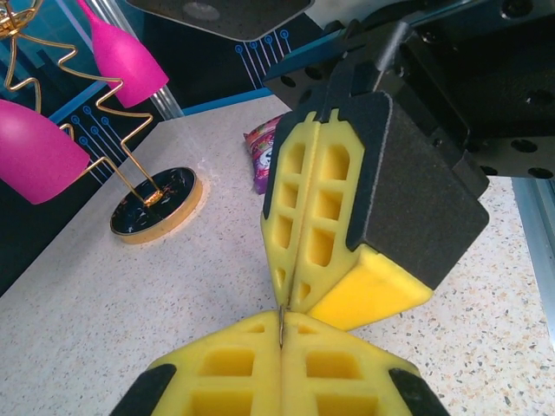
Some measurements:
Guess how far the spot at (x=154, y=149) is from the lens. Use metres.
0.735 m or so.
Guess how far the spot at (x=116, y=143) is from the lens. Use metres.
0.756 m or so.
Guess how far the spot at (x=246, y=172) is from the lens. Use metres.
0.522 m or so.
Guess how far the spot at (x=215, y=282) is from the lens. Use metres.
0.379 m or so.
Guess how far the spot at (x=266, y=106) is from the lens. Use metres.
0.675 m or so.
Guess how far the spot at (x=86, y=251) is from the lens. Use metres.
0.535 m or so.
